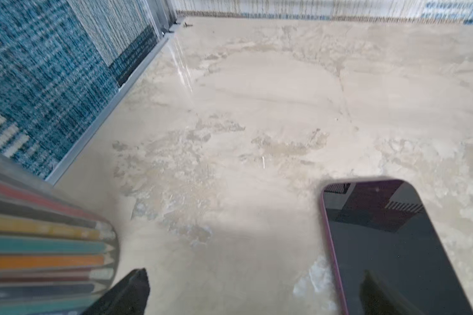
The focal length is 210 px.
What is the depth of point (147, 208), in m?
0.176
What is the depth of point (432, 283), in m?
0.133
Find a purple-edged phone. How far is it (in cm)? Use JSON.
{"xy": [409, 314], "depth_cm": 7.1}
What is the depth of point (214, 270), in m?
0.148
